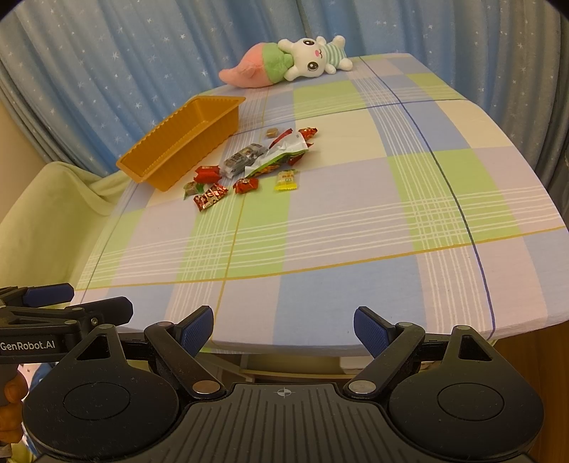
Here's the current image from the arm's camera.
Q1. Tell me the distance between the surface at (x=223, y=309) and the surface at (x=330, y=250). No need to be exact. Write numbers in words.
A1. Five inches.

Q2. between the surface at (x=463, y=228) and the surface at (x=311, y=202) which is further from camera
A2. The surface at (x=311, y=202).

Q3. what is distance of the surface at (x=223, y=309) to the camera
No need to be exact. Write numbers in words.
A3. Eleven inches.

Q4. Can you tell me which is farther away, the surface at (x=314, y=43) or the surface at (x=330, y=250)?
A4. The surface at (x=314, y=43).

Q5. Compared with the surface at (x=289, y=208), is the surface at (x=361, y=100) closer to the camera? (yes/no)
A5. No.

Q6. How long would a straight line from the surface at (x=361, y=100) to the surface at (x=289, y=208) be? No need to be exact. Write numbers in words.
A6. Thirteen inches.

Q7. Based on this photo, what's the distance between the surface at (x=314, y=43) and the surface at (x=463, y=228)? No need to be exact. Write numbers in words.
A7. Twenty-four inches.

